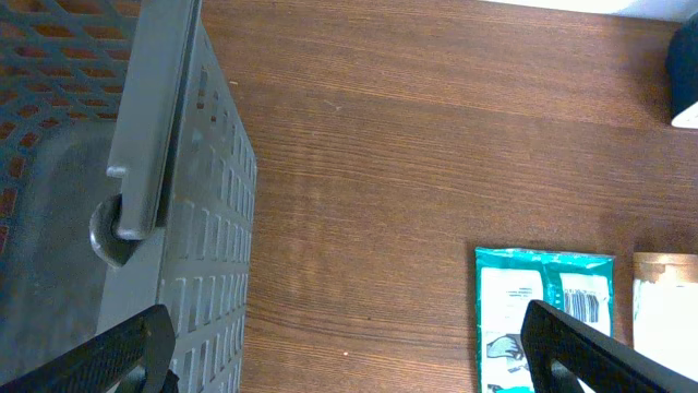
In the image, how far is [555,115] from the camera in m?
0.413

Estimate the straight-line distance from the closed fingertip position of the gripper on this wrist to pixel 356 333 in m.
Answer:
0.287

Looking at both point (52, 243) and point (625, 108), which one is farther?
point (625, 108)

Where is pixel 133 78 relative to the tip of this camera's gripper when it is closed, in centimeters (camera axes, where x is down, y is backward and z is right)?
(-7.6, -2.8, -7.6)

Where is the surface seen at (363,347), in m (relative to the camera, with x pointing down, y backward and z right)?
(0.153, -0.359, 0.013)

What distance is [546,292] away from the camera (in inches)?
14.01

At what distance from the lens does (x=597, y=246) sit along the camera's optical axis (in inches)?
14.95

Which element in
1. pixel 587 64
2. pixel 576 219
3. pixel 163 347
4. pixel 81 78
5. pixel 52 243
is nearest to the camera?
pixel 163 347

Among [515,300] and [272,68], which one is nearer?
[515,300]

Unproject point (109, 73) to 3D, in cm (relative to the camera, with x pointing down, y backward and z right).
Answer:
(-10.3, -29.2, -20.1)

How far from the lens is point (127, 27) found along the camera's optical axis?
24.1cm

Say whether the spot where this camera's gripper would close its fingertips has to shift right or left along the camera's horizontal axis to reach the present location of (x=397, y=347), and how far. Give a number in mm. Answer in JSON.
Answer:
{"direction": "right", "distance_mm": 48}

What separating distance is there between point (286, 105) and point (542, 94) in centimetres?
30.4

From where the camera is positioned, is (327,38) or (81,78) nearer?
(81,78)

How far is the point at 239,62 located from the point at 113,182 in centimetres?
19.6

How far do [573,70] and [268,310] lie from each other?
1.475 ft

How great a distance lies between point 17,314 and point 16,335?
0.061 feet

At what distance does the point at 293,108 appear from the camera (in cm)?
41.7

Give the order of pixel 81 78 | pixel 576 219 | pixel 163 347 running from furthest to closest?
pixel 576 219 → pixel 81 78 → pixel 163 347

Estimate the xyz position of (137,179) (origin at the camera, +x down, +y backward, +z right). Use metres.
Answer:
(-0.006, -0.113, -0.069)

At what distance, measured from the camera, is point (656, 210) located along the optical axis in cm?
38.8

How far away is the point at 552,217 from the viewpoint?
15.23 inches

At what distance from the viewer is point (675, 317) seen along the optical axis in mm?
345

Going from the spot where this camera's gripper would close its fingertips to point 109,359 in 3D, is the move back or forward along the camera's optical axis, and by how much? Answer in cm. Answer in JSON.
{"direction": "back", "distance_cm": 2.5}

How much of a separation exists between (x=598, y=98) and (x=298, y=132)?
0.357 m

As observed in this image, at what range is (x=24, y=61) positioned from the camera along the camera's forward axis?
10.73 inches

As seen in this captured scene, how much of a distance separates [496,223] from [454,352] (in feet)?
0.468
